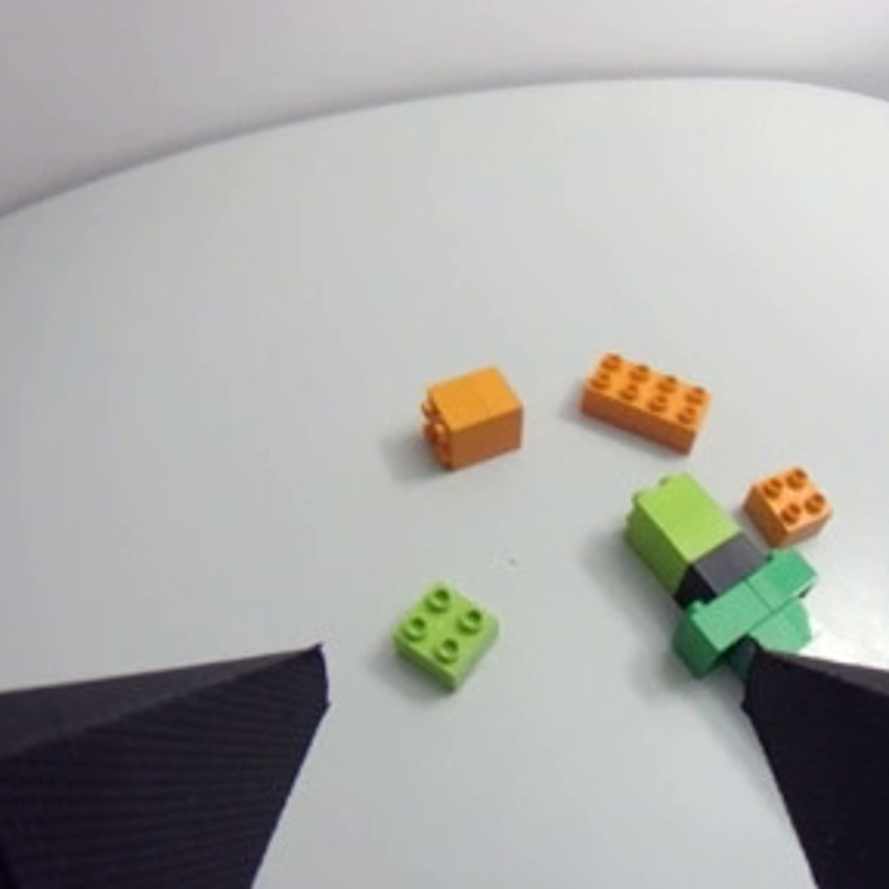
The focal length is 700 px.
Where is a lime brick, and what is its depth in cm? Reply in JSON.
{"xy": [447, 633], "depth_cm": 27.4}
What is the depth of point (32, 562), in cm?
29.6
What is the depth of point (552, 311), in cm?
42.5
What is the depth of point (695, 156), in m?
0.576
